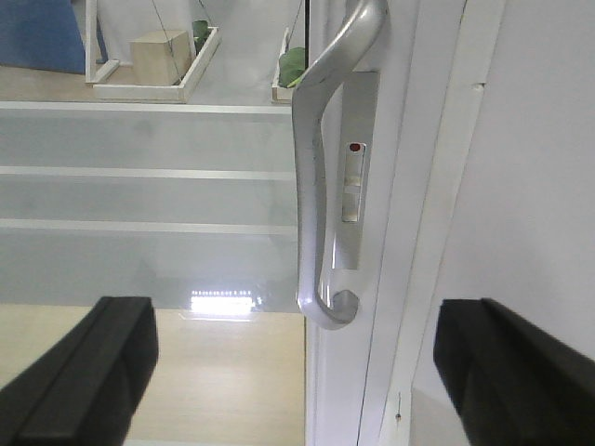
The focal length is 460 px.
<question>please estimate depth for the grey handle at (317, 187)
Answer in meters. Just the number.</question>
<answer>0.348</answer>
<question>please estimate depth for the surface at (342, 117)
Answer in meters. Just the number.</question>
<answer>0.371</answer>
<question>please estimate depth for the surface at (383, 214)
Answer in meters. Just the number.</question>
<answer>0.424</answer>
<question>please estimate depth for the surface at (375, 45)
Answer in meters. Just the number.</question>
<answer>0.334</answer>
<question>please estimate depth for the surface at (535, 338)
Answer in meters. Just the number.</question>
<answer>0.092</answer>
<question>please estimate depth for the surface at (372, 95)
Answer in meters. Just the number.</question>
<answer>0.358</answer>
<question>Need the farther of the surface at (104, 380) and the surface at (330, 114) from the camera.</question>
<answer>surface at (330, 114)</answer>
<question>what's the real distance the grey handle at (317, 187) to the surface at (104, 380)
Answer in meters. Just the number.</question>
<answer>0.293</answer>
